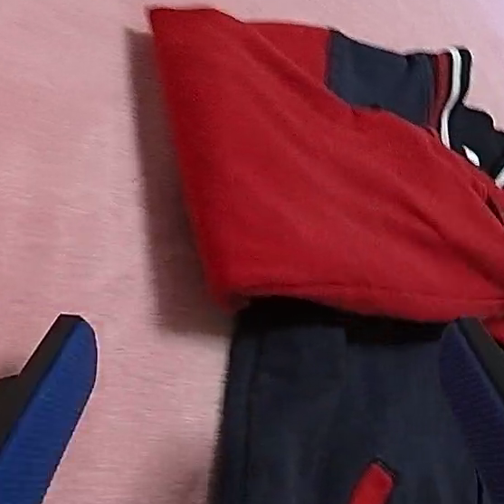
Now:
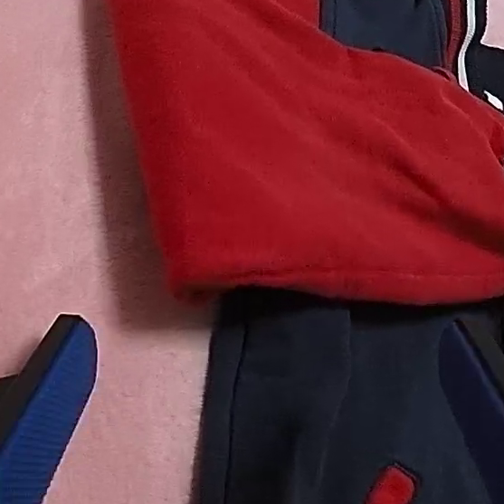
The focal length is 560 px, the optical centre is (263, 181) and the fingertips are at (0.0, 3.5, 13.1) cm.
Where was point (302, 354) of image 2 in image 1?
[305, 362]
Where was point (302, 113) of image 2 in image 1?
[320, 159]
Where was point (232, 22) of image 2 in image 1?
[259, 79]
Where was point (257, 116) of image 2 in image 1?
[283, 166]
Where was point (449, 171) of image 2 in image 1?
[446, 211]
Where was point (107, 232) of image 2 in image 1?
[150, 248]
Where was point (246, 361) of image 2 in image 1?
[260, 364]
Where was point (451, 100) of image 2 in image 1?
[437, 154]
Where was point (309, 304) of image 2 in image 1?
[315, 320]
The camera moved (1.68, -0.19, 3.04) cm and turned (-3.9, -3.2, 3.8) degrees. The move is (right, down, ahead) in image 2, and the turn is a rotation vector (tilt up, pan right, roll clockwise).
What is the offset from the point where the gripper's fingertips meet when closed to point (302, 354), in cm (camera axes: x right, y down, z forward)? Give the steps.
Match in image 1: (305, 362)
Lens distortion: small
Without the rotation = (305, 362) rotated by (3.9, 3.2, -3.8) degrees = (346, 318)
Shift in x = 346 − 302 = 44 px
Pixels from centre = 346 − 263 = 83 px
Depth = (focal length × move right − pixels from centre × move ahead) / shift = (560 × 1.68 − 83 × 3.04) / 44 = (940.8 − 252.32) / 44 = 688.48 / 44 = 15.6 cm
Right of the camera = (x − centre x) × depth / focal length = (302 − 263) × 15.6 / 560 = 1.1 cm
Down from the camera = (y − centre y) × depth / focal length = (354 − 181) × 15.6 / 560 = 4.8 cm
Offset = (right, down, depth) − fingertips = (1.1, 4.8, 15.6) − (0.0, 3.5, 13.1) = (1.1, 1.3, 2.5) cm
Between the fingers? no
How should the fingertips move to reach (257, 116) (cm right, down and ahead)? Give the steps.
Match in image 1: (283, 166)
Lens distortion: small
Without the rotation = (283, 166) rotated by (3.9, 3.2, -3.8) degrees = (312, 125)
Shift in x = 312 − 257 = 55 px
Pixels from centre = 312 − 263 = 49 px
Depth = (focal length × move right − pixels from centre × move ahead) / shift = (560 × 1.68 − 49 × 3.04) / 55 = (940.8 − 148.96) / 55 = 791.84 / 55 = 14.4 cm
Right of the camera = (x − centre x) × depth / focal length = (257 − 263) × 14.4 / 560 = -0.2 cm
Down from the camera = (y − centre y) × depth / focal length = (116 − 181) × 14.4 / 560 = -1.7 cm
Offset = (right, down, depth) − fingertips = (-0.2, -1.7, 14.4) − (0.0, 3.5, 13.1) = (-0.2, -5.2, 1.3) cm
Between the fingers? no
